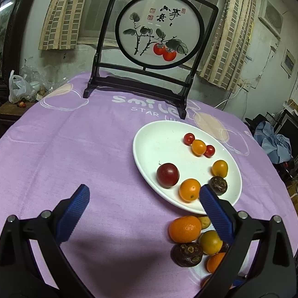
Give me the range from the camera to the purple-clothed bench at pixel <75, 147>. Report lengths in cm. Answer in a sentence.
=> Seen from the camera, the purple-clothed bench at pixel <75, 147> lies at a depth of 24.1 centimeters.
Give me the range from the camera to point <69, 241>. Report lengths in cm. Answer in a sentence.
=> Seen from the camera, point <69, 241> lies at a depth of 12.9 centimeters.
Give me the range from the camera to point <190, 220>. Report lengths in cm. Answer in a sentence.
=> Seen from the camera, point <190, 220> lies at a depth of 16.6 centimeters.
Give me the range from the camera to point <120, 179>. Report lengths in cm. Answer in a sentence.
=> Seen from the camera, point <120, 179> lies at a depth of 22.8 centimeters.
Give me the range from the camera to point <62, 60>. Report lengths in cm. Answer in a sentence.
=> Seen from the camera, point <62, 60> lies at a depth of 83.0 centimeters.
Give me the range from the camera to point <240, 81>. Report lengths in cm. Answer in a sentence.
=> Seen from the camera, point <240, 81> lies at a depth of 98.7 centimeters.
